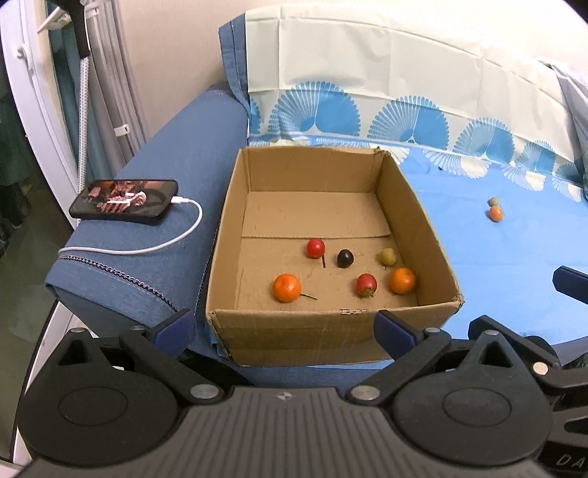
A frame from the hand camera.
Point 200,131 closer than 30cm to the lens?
No
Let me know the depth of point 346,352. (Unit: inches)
12.3in
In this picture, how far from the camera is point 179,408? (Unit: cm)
5.2cm
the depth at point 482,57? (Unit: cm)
52.7cm
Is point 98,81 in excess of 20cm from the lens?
Yes
